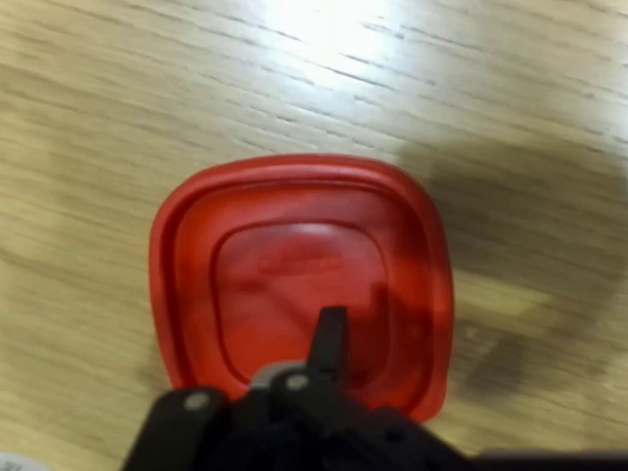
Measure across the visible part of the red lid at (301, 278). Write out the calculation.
Physical size ≈ 11.4 cm
Opposite edges: (149, 260), (452, 296)
Apparent size = √((452 - 149)² + (296 - 260)²) = 305 px
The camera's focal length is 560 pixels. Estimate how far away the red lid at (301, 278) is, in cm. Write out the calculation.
Distance = focal length · physical size / apparent size = 560 · 11.4 / 305 = 20.9 cm
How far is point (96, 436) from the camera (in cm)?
24.1
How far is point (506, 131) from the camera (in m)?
0.200
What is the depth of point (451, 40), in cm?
19.4
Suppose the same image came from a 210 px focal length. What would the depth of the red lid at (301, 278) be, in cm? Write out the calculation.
Distance = focal length · physical size / apparent size = 210 · 11.4 / 305 = 7.8 cm
